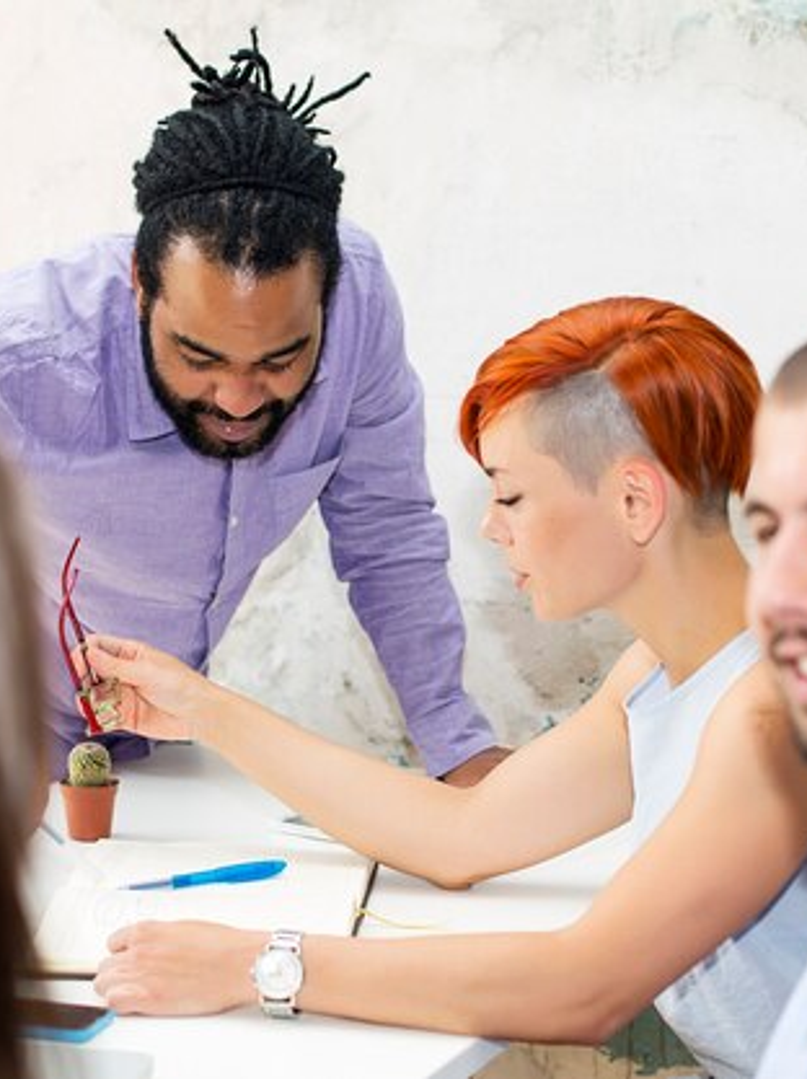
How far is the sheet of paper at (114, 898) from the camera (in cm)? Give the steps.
Opposite edges: (38, 918), (371, 871)
Physical size parallel to the image plane ≈ 34.5 cm
Apparent size = √((371 - 38)² + (918 - 871)²) = 336 px
Focal length ≈ 1910 px
Distance from the camera = focal length × physical size / apparent size = 1910 × 34.5 / 336 = 196.1 cm
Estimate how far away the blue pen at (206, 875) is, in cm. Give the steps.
Opposite edges: (126, 885), (286, 867)
Physical size parallel to the image plane ≈ 16.9 cm
Apparent size = √((286 - 126)² + (885 - 867)²) = 161 px
Distance from the camera = focal length × physical size / apparent size = 1910 × 16.9 / 161 = 200.5 cm
